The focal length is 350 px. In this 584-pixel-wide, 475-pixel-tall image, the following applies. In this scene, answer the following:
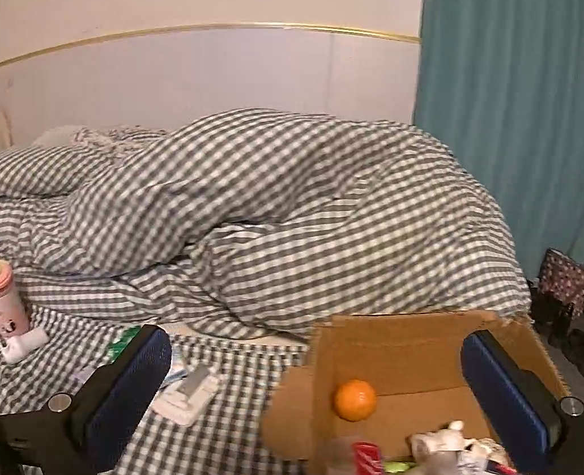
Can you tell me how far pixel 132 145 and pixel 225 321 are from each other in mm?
504

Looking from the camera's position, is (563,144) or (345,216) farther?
(563,144)

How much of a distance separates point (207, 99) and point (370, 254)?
3.413ft

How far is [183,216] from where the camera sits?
1.605ft

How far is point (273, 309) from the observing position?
50.0 cm

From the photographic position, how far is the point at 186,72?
1.204m

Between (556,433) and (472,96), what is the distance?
1.470 metres

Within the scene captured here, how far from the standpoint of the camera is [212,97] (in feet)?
4.082

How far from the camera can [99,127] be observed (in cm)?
131.4

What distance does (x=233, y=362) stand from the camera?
507 millimetres

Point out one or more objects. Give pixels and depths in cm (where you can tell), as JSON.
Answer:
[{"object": "cardboard box", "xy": [409, 347], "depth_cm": 39.5}, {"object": "white flat pack", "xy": [188, 395], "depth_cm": 43.0}, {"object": "pink bottle", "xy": [1, 299]}, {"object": "teal curtain", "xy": [573, 103], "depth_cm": 115.0}]

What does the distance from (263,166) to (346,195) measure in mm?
141

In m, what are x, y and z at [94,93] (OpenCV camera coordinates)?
(-0.868, -0.607, 1.249)

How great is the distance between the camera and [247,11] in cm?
109.3

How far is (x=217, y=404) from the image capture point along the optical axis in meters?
0.434

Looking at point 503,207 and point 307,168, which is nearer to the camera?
point 307,168

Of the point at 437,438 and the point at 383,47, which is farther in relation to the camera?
the point at 383,47

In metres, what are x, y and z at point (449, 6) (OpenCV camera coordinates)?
(0.596, -0.898, 1.040)
